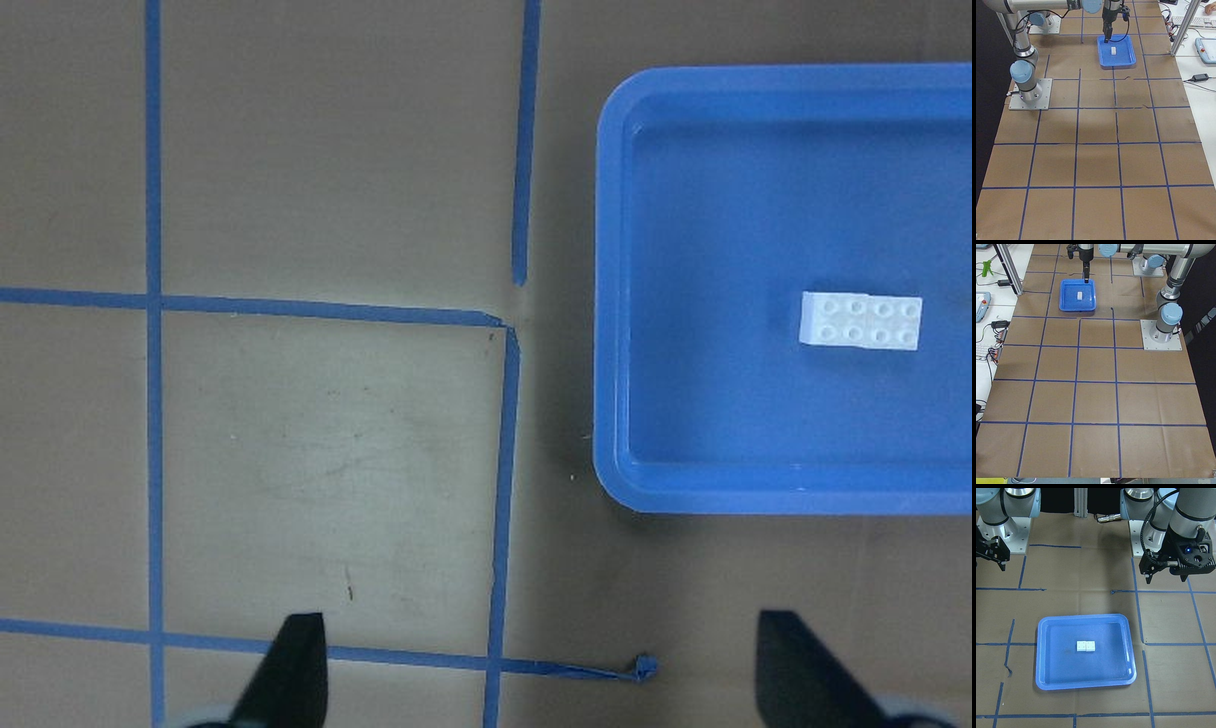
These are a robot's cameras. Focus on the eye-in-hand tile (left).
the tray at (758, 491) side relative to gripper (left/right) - right
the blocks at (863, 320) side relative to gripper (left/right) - right
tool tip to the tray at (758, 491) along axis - 27.3 centimeters
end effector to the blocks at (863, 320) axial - 27.3 centimeters
